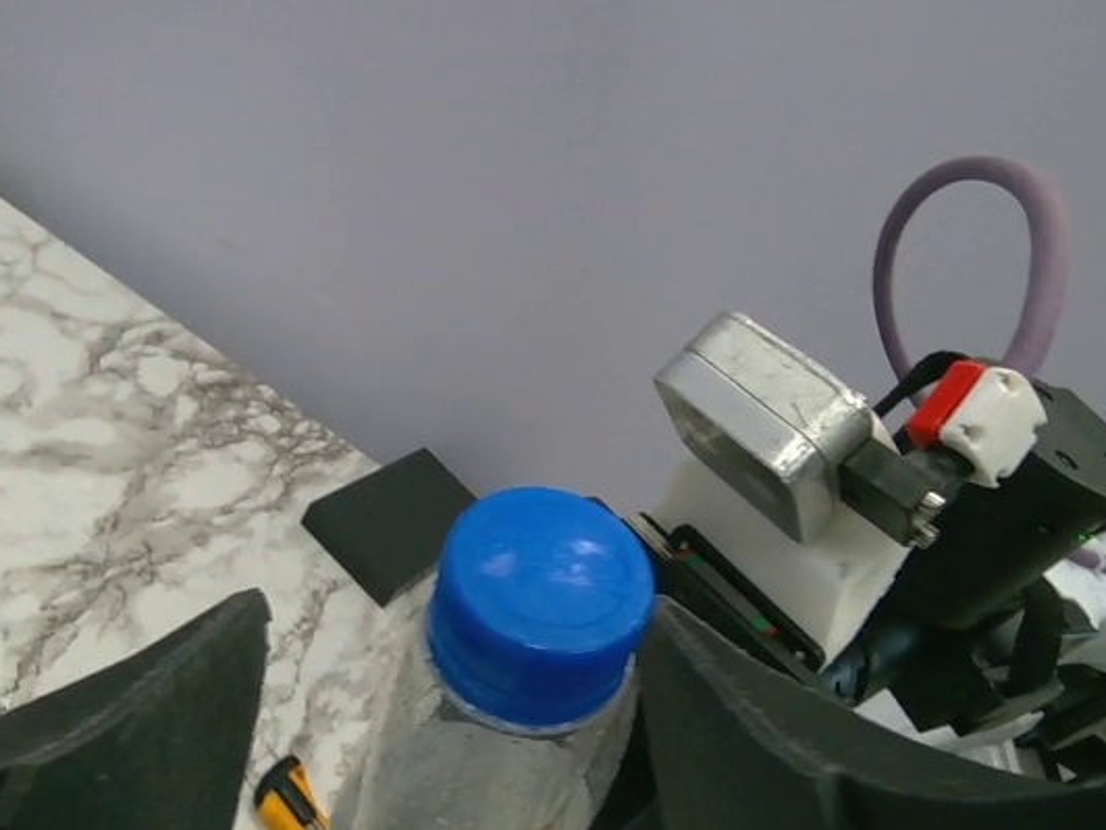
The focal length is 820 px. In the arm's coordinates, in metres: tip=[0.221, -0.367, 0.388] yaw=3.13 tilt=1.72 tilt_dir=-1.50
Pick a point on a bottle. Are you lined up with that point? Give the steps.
Bottle: pixel (472, 795)
Going straight down, the gripper lands: below the picture
Offset right in the picture ≈ 0.009 m
Offset up in the picture ≈ -0.030 m (as if seen from straight overhead; perspective puts the point's pixel above the landing spot)
Picture right, in the arm's axes = (cos(yaw), sin(yaw)) = (cos(3.13), sin(3.13)) = (-1.000, 0.012)
Picture up, in the arm's axes = (-sin(yaw), cos(yaw)) = (-0.012, -1.000)
Move = offset right × picture right + offset up × picture up = 0.009 × (-1.000, 0.012) + (-0.030) × (-0.012, -1.000) = (-0.009, 0.030) m
Goal = tip + move = (0.221, -0.367) + (-0.009, 0.030) = (0.212, -0.337) m
Distance to move = √((-0.009)² + 0.030²) = 0.031 m
Lined up (within 0.02 m)? 0.031 ≥ 0.02, so no
